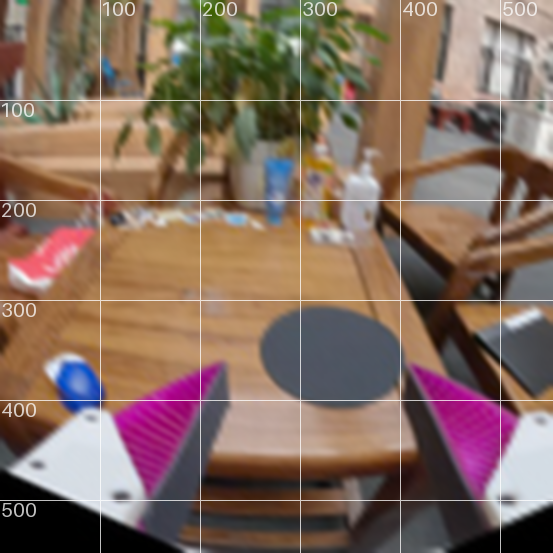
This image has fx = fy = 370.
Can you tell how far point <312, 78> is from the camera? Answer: Approximately 103.7 centimeters
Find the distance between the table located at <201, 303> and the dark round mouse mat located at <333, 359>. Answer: Approximately 23.8 centimeters
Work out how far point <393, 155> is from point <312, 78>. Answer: Approximately 95.8 centimeters
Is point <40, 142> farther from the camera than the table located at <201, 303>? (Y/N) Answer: Y
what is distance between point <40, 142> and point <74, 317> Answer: Approximately 231.0 centimeters
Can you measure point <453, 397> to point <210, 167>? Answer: Approximately 182.1 centimeters
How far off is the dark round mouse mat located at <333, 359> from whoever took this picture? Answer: Approximately 52.8 centimeters
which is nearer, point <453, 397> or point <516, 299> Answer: Point <453, 397>
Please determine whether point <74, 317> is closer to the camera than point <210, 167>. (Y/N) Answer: Y
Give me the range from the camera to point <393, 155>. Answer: Approximately 184.3 centimeters
